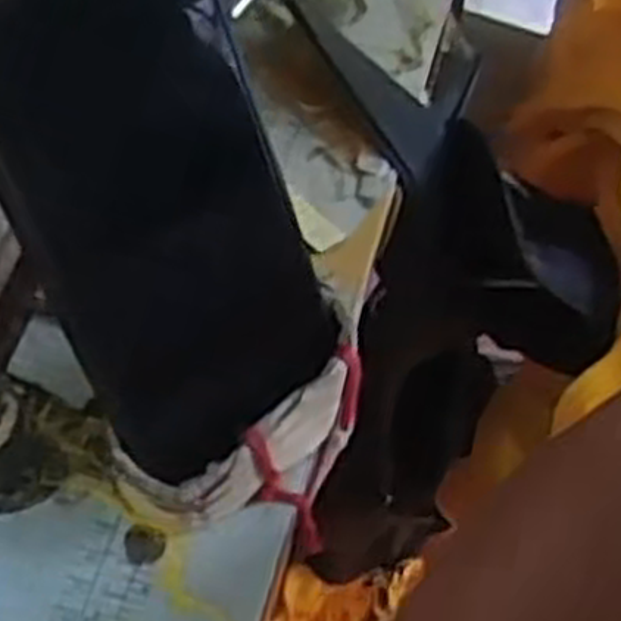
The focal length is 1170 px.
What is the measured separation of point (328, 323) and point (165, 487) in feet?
0.258

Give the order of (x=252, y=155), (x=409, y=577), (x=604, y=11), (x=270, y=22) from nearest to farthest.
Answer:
(x=252, y=155) → (x=270, y=22) → (x=604, y=11) → (x=409, y=577)

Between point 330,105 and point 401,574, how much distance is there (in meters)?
0.390

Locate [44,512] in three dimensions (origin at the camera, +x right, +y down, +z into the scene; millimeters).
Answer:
(-84, 64, 368)

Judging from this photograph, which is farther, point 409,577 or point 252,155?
point 409,577

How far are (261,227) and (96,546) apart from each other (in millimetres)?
112

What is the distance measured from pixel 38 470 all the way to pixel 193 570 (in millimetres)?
60

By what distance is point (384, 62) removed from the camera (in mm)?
489

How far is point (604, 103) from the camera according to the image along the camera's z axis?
0.643m

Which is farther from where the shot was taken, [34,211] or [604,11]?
[604,11]

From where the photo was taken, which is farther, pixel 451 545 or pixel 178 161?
pixel 178 161

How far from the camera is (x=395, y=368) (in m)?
0.553

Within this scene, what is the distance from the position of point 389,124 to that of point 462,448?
0.301m

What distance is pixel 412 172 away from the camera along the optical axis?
457 millimetres

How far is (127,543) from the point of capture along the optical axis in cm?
36.4

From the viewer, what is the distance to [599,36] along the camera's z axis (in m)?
0.650

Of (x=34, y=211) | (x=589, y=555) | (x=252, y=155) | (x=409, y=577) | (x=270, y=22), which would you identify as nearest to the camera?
(x=589, y=555)

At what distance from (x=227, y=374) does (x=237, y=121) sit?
0.251 feet

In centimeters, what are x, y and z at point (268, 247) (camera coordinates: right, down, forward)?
(-1.3, -2.0, 36.8)

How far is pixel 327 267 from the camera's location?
1.422 feet

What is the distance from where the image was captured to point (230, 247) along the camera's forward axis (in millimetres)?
360

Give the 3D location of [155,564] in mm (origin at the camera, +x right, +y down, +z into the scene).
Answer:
(-48, 79, 361)

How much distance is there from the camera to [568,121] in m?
0.655
